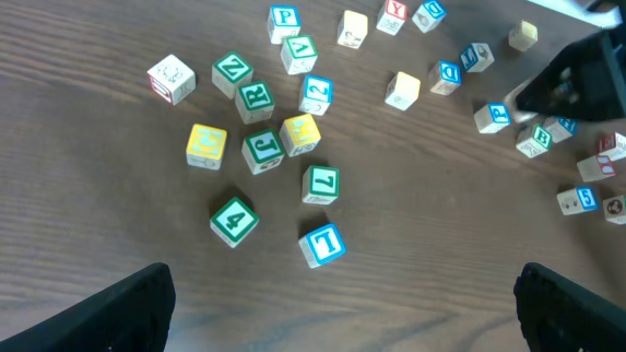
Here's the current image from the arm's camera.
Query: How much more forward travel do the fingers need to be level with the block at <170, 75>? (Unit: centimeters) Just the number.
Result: 26.3
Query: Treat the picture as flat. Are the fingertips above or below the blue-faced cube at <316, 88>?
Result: below
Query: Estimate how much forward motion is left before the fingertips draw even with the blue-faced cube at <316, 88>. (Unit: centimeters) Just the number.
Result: 30.7
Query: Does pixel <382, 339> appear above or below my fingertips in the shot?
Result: below
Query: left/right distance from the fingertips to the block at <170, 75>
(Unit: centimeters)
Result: left: 16.2
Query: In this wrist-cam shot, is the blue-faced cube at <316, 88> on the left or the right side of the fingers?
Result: left
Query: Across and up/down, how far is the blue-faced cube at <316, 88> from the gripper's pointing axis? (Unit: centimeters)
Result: left: 2.8; down: 2.7
